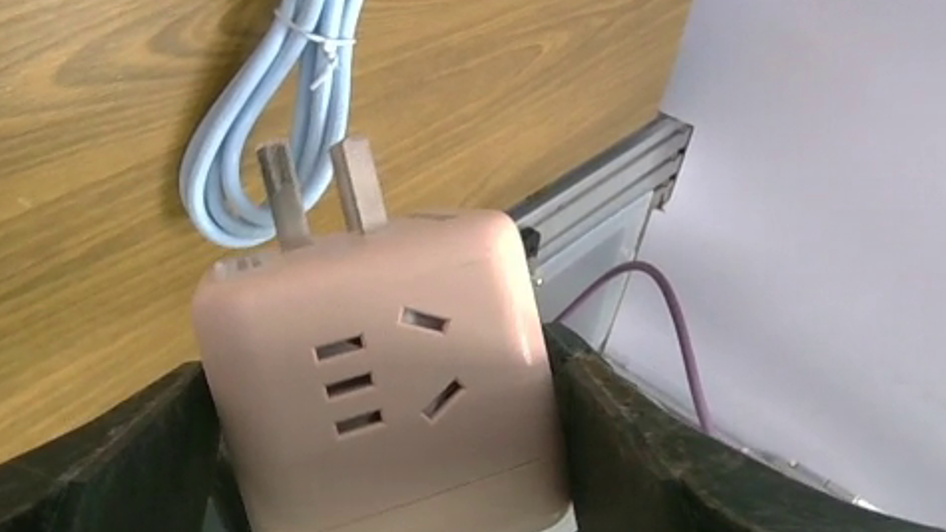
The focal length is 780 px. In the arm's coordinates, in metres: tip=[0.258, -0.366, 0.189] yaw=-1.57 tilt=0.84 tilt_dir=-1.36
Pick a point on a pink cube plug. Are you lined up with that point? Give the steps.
Pink cube plug: pixel (375, 403)
Where the gripper would land if lowered vertically: (389, 368)
Error right in the image ≈ -0.015 m
Error up in the image ≈ 0.013 m (measured parallel to the ground, though from here the point appears below the landing spot)
Image right, in the arm's axes = (cos(yaw), sin(yaw)) = (cos(-1.57), sin(-1.57)) = (0.001, -1.000)
Image up, in the arm's axes = (-sin(yaw), cos(yaw)) = (1.000, 0.001)
Move = error right × image right + error up × image up = -0.015 × (0.001, -1.000) + 0.013 × (1.000, 0.001) = (0.013, 0.015) m
Target = tip + move = (0.258, -0.366) + (0.013, 0.015) = (0.271, -0.351) m
Distance to move = √(0.013² + 0.015²) = 0.01985 m
Lined up (within 0.02 m)? 0.01985 < 0.02, so yes
